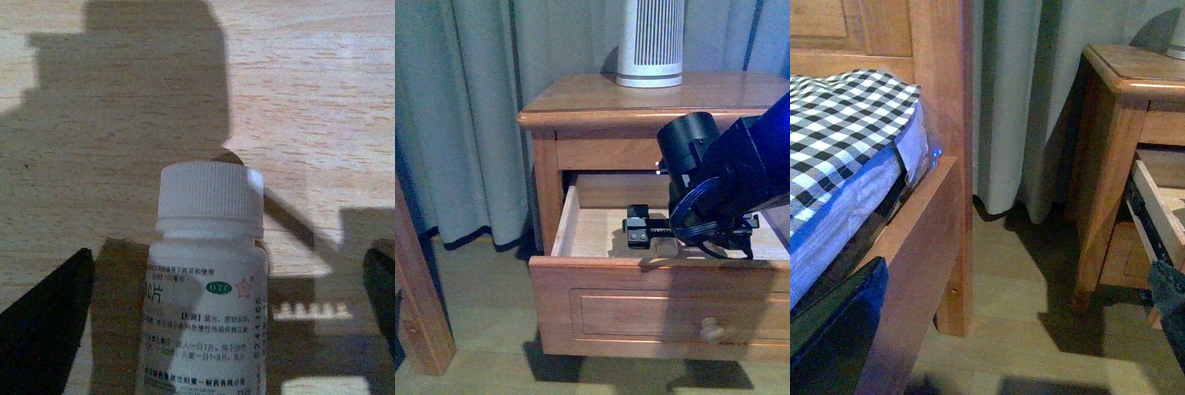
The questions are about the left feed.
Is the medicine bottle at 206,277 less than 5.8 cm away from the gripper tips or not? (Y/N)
Y
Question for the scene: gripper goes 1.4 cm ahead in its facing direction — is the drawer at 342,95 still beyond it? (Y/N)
Y
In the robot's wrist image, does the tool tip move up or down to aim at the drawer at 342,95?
up
